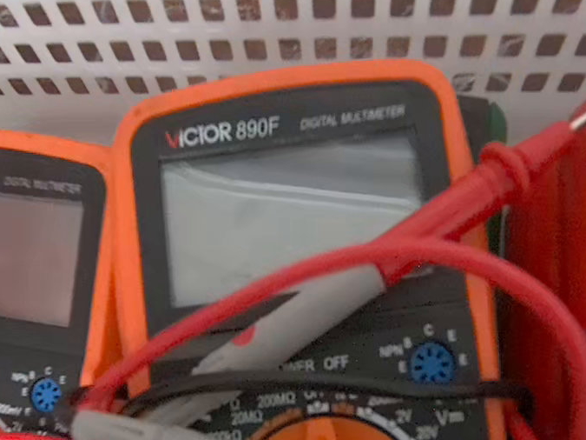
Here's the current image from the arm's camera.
Need depth of the surface at (326, 335) from the camera.
=> Looks like 4.7 inches.
Need depth of the surface at (565, 172) from the camera.
=> Looks like 4.9 inches.
Need depth of the surface at (549, 415) from the camera.
=> Looks like 4.4 inches.
